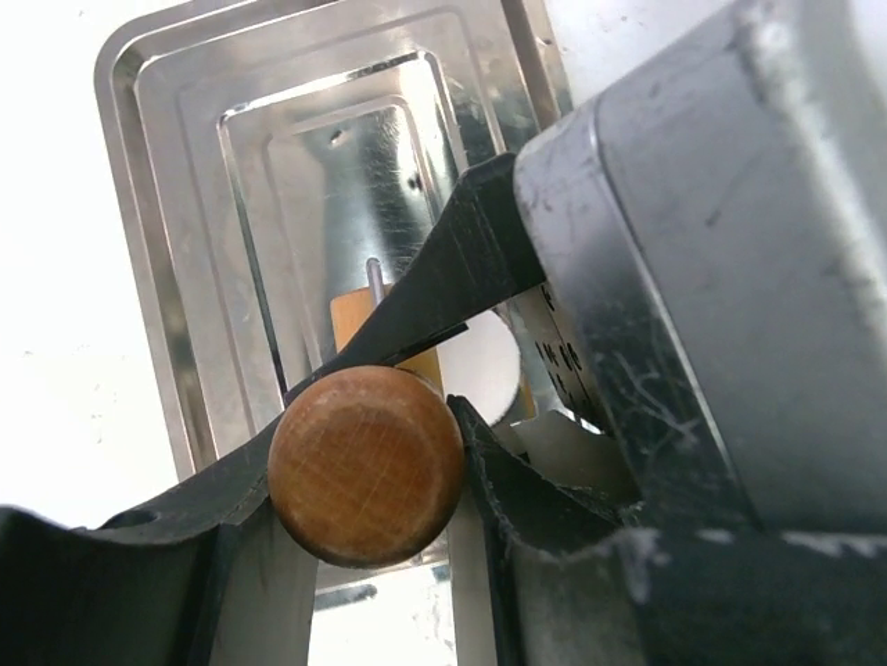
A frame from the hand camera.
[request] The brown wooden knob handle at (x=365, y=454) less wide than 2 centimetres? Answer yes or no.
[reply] no
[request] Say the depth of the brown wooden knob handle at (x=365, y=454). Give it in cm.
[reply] about 9.3 centimetres
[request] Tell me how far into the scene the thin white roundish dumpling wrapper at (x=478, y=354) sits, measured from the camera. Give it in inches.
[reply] about 12.7 inches
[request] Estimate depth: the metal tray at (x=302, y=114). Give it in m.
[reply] about 0.346 metres
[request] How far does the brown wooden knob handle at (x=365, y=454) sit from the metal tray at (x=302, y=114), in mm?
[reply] about 298 millimetres
